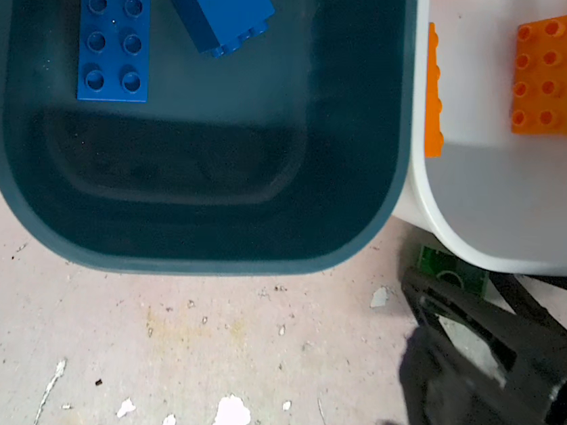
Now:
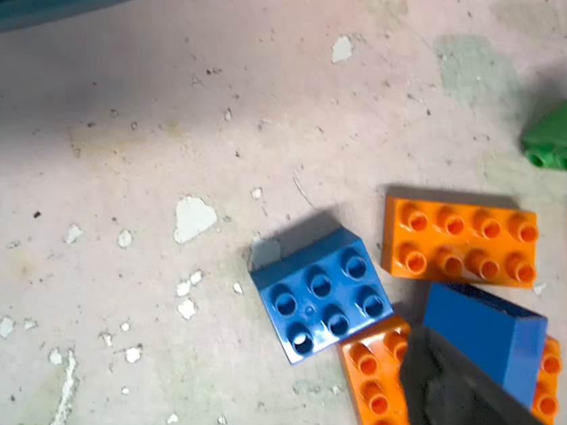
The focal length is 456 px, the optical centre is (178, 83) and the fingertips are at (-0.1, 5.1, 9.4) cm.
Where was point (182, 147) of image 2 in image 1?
[238, 349]
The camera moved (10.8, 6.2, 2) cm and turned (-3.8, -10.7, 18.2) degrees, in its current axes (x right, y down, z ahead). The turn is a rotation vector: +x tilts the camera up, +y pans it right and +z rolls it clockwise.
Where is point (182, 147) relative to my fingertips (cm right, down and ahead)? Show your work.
Same point in image 1: (238, 349)
Lens distortion: small
Corrected for the turn = (238, 349) rotated by (3.8, 10.7, -18.2) degrees = (402, 279)
Parallax in x = 402 - 182 = 220 px
Pixels from centre = 402 - 178 = 224 px
Depth = (focal length * move right - pixels from centre * move ahead) / parallax = (456 * 10.8 - 224 * 2) / 220 = (4924.8 - 448) / 220 = 4476.8 / 220 = 20.3 cm
Right of the camera ~ 0.2 cm
Down from the camera ~ 2.6 cm
From the fingertips = (right, down, depth) - fingertips = (0.2, 2.6, 20.3) - (-0.1, 5.1, 9.4) = (0.3, -2.5, 10.9) cm
Between the fingers? no
